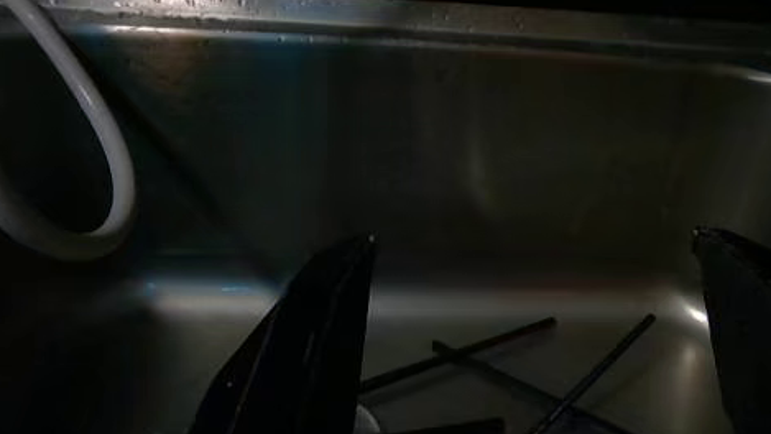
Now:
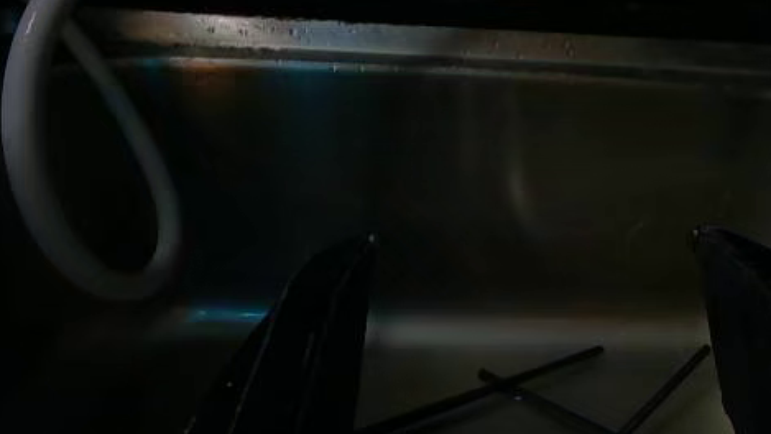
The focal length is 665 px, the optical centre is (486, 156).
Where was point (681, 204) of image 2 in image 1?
[630, 178]
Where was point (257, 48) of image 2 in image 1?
[204, 18]
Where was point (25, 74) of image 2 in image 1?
out of view
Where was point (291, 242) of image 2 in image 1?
[243, 214]
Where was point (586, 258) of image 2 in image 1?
[537, 231]
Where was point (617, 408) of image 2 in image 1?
[566, 377]
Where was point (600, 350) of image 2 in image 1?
[552, 322]
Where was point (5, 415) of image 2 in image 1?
out of view
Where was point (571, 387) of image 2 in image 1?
[521, 357]
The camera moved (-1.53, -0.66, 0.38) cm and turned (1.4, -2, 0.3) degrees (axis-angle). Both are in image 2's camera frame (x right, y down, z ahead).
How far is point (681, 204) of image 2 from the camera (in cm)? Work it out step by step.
In image 1: (630, 178)
Lens distortion: small
Corrected for the turn = (630, 178) rotated by (-1.4, 2, -0.3) degrees = (655, 194)
Shift in x = 655 - 681 = -26 px
Pixels from centre = 655 - 486 = 169 px
Depth = (focal length * move right - pixels from centre * move ahead) / shift = (665 * (-1.53) - 169 * 0.38) / (-26) = (-1017.45 - 64.22) / (-26) = -1081.67 / (-26) = 41.6 cm
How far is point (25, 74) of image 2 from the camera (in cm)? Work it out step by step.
In image 1: out of view, so can't triangulate
Depth by eye ≈ 20.4 cm
